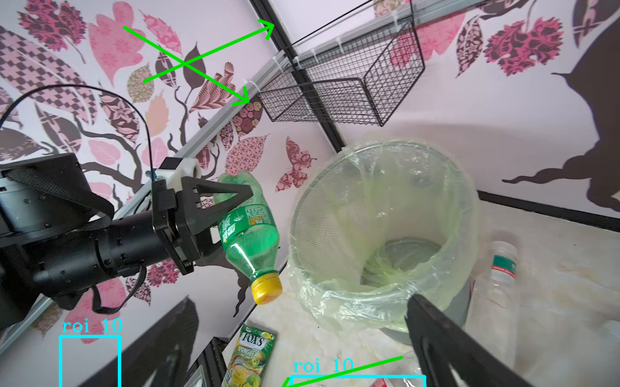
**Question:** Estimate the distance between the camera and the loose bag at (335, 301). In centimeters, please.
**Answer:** 24 centimeters

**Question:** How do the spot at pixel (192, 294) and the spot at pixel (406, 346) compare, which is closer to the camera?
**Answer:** The spot at pixel (406, 346)

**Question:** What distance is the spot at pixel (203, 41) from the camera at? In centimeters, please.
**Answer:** 52 centimeters

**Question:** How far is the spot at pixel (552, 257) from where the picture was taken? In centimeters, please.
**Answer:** 39 centimeters

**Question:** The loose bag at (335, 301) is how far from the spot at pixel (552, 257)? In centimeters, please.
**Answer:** 43 centimeters

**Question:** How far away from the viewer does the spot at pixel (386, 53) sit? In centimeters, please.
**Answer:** 45 centimeters

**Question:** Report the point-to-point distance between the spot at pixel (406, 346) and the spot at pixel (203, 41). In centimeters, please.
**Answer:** 76 centimeters

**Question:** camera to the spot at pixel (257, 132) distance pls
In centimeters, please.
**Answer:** 64 centimeters

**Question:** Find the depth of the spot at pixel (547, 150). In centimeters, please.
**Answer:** 40 centimeters

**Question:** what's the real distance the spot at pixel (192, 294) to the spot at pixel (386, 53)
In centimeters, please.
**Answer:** 76 centimeters

